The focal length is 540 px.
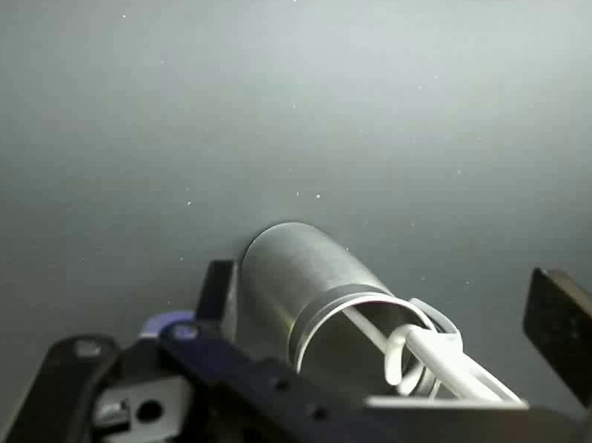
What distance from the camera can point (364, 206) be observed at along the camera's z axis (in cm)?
52.9

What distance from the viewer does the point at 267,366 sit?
9.7 centimetres

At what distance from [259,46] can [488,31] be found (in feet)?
0.732

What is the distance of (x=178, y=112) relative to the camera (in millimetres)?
479

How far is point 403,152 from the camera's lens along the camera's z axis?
0.529 meters

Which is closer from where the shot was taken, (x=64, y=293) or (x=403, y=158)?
(x=64, y=293)

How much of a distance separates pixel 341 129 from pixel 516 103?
182 mm

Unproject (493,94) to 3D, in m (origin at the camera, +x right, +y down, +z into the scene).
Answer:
(0.193, -0.125, 0.539)

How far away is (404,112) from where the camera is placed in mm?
523

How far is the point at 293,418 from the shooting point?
0.273 feet

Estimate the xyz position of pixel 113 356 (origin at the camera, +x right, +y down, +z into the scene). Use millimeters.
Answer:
(-36, 27, 105)

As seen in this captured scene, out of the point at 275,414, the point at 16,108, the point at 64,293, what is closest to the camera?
the point at 275,414

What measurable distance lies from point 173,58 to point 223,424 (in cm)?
42.6

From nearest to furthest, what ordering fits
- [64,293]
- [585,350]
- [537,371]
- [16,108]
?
[585,350] → [16,108] → [64,293] → [537,371]

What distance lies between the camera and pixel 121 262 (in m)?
0.488

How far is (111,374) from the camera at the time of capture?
10.2 cm

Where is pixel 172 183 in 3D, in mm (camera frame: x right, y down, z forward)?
(-112, -35, 487)

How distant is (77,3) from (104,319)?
0.276m

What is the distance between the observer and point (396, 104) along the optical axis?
1.706 ft

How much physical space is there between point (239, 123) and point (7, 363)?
0.300 metres

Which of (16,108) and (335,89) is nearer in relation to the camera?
(16,108)

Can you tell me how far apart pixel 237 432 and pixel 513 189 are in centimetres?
52.4

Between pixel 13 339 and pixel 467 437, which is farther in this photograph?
pixel 13 339
